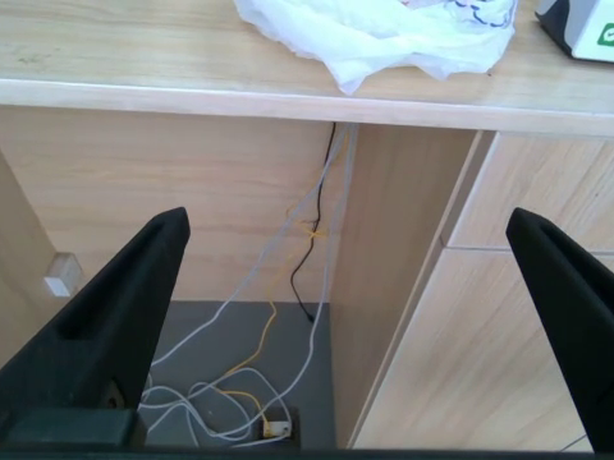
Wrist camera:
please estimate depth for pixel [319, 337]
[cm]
Looks like 118.6 cm.
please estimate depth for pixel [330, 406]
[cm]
Looks like 107.2 cm.
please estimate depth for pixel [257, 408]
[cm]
Looks like 106.2 cm.
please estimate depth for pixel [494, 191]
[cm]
Looks like 35.8 cm.
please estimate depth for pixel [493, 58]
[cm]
Looks like 29.3 cm.
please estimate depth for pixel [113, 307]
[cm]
Looks like 9.0 cm.
